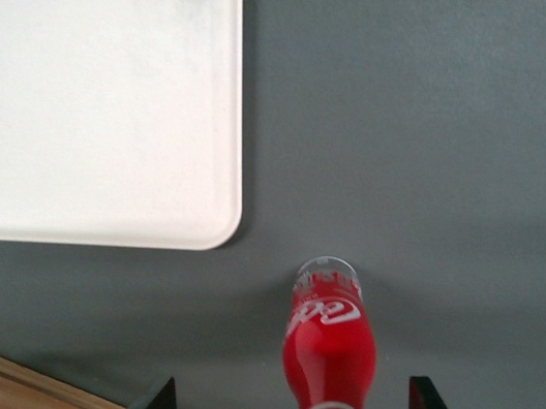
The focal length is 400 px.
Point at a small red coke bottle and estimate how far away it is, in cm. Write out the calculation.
Location: (330, 343)
Endpoints: (285, 375), (372, 375)
Size in the image = 372 − 285 = 87 px
True size ≈ 4.3 cm
Distance = focal length × true size ÷ size in the image = 400 × 4.3 ÷ 87 = 19.8 cm
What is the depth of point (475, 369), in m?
0.336
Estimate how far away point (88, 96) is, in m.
0.278
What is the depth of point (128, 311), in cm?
32.0
